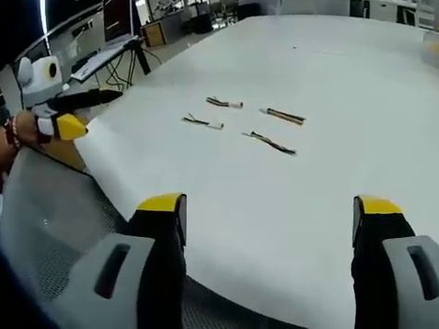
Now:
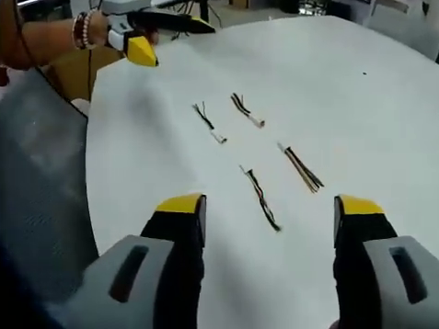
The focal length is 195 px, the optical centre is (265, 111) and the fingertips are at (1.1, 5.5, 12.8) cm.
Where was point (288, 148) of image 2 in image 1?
[268, 108]
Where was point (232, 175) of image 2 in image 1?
[241, 141]
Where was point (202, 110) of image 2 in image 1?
[191, 118]
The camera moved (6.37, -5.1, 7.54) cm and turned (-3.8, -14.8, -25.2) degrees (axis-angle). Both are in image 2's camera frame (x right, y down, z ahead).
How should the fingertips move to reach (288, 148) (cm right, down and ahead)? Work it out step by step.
Match in image 1: (268, 108)
Lens distortion: small
Corrected for the turn = (268, 108) rotated by (3.8, 14.8, 25.2) degrees = (322, 108)
Shift in y = 108 - 148 = -40 px
Pixels from centre = 108 - 111 = -3 px
Depth = (focal length · move down - pixels from centre · move ahead) / shift = (195 · (-5.1) - (-3) · 7.54) / (-40) = (-994.5 - (-22.62)) / (-40) = -971.88 / (-40) = 24.3 cm
Right of the camera = (x - centre x) · depth / focal length = (288 - 265) · 24.3 / 195 = 2.9 cm
Down from the camera = (y - centre y) · depth / focal length = (148 - 111) · 24.3 / 195 = 4.6 cm
From the fingertips = (right, down, depth) - fingertips = (2.9, 4.6, 24.3) - (1.1, 5.5, 12.8) = (1.8, -0.9, 11.5) cm
Between the fingers? no
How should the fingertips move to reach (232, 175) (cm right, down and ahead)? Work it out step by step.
Match in image 1: (241, 141)
Lens distortion: small
Corrected for the turn = (241, 141) rotated by (3.8, 14.8, 25.2) degrees = (282, 126)
Shift in x = 282 - 232 = 50 px
Pixels from centre = 282 - 265 = 17 px
Depth = (focal length · move right - pixels from centre · move ahead) / shift = (195 · 6.37 - 17 · 7.54) / 50 = (1242.15 - 128.18) / 50 = 1113.97 / 50 = 22.3 cm
Right of the camera ≈ -4.0 cm
Down from the camera ≈ 7.7 cm
From the fingertips = (right, down, depth) - fingertips = (-4.0, 7.7, 22.3) - (1.1, 5.5, 12.8) = (-5.1, 2.2, 9.5) cm
Between the fingers? no
